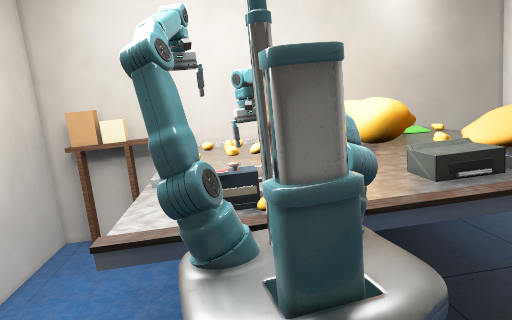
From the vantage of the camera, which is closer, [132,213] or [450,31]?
[132,213]

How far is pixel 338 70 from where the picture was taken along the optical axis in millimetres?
568

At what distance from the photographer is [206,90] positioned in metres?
3.220

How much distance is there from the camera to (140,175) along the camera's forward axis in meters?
3.271

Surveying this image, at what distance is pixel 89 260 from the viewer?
2.858 m

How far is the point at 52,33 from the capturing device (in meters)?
3.004

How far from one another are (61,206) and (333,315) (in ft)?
10.725

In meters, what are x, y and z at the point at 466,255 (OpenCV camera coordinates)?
(1.360, 0.617, 2.306)

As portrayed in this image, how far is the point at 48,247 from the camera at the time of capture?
2.982 metres

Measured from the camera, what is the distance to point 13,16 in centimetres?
287.3

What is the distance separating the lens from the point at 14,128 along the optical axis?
8.842 feet

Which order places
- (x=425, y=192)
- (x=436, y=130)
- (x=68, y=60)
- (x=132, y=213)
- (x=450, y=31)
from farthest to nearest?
(x=450, y=31), (x=68, y=60), (x=436, y=130), (x=132, y=213), (x=425, y=192)

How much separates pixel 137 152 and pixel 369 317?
296.9cm

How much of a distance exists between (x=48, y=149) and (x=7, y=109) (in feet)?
1.912

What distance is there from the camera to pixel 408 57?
3385mm

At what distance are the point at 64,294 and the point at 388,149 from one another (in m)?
2.260

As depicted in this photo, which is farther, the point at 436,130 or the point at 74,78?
the point at 74,78

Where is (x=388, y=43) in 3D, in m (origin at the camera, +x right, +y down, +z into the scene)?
(1.240, -1.091, 3.342)

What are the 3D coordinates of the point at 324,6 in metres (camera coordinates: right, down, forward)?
(0.618, -1.386, 3.224)

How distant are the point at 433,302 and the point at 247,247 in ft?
1.208

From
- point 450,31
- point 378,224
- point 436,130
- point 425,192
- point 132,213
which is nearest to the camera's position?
point 378,224

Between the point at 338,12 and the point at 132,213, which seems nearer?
the point at 132,213

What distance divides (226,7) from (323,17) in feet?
2.882
